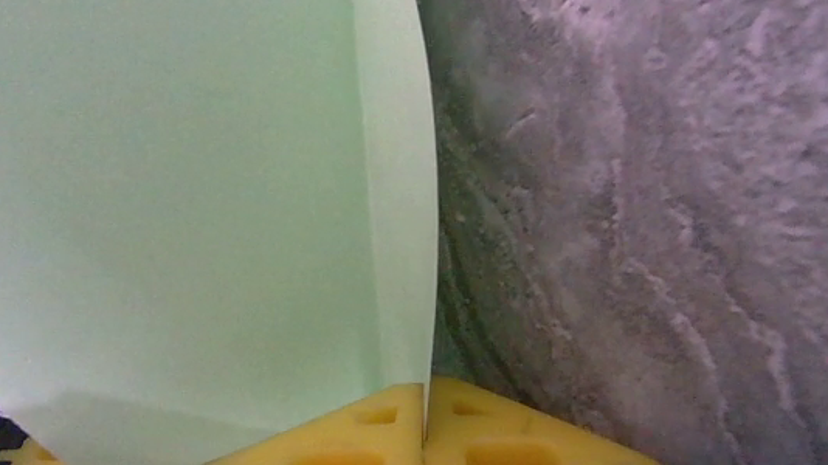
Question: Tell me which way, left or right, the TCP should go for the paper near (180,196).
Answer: left

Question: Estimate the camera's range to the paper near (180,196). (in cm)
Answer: 8.6cm

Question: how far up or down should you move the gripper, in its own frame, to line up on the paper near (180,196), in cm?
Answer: 3.3cm up

